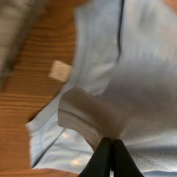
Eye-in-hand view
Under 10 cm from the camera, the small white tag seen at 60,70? No
